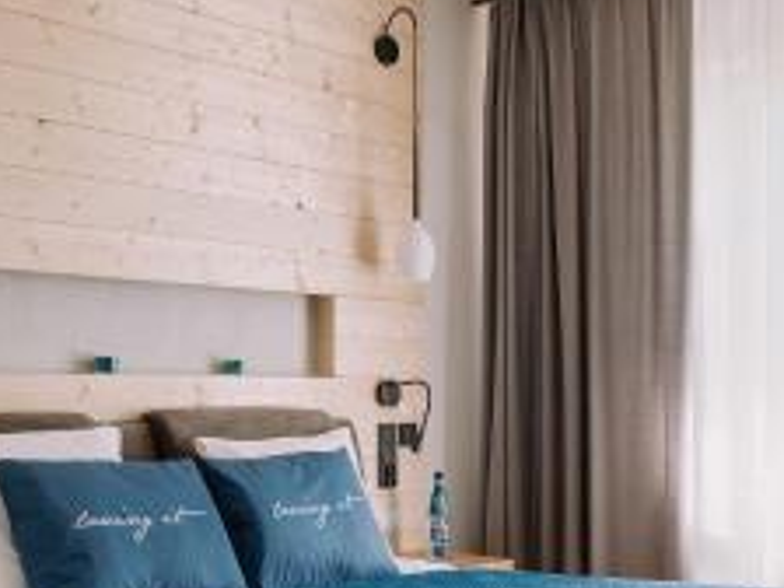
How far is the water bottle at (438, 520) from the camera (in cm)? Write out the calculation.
Edge pixels: (438, 470), (441, 560)
Real size ≈ 29.3 cm
Size in the image = √((441 - 438)² + (560 - 470)²) = 90 px
Focal length ≈ 1270 px
Depth = focal length · real size / size in the image = 1270 · 29.3 / 90 = 413.5 cm
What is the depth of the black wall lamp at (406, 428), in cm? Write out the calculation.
Edge pixels: (412, 377), (412, 453)
Real size ≈ 26.1 cm
Size in the image = 453 - 377 = 76 px
Depth = focal length · real size / size in the image = 1270 · 26.1 / 76 = 436.1 cm
